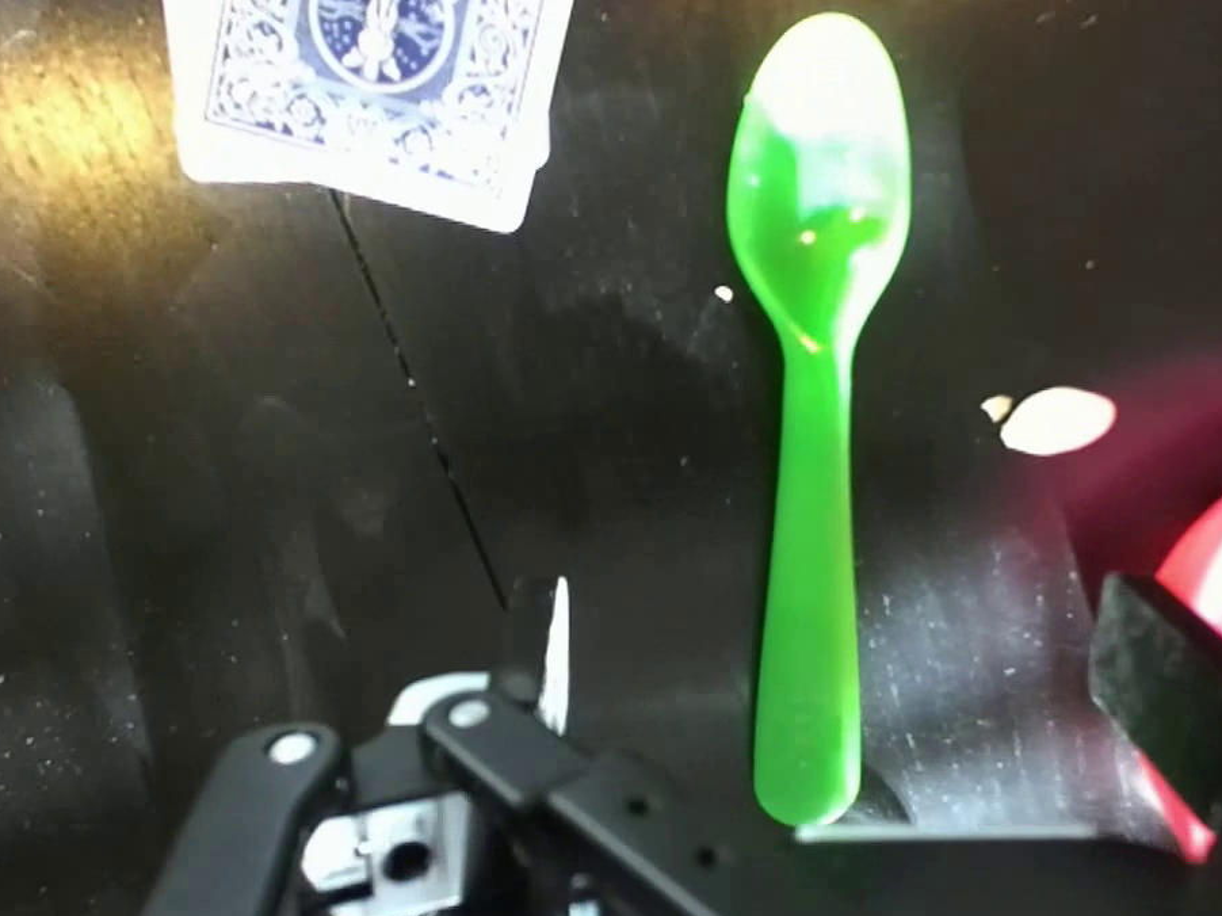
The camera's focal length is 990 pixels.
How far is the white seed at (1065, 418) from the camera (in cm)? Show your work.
Physical span ~ 2.4 cm
Opposite edges: (1000, 431), (1115, 409)
Span in pixels = sqrt((1115 - 1000)**2 + (431 - 409)**2) = 117 px
Depth = focal length * physical span / span in pixels = 990 * 2.4 / 117 = 20.3 cm
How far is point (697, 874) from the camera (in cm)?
8.3
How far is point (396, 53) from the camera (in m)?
0.179
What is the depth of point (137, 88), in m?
0.180
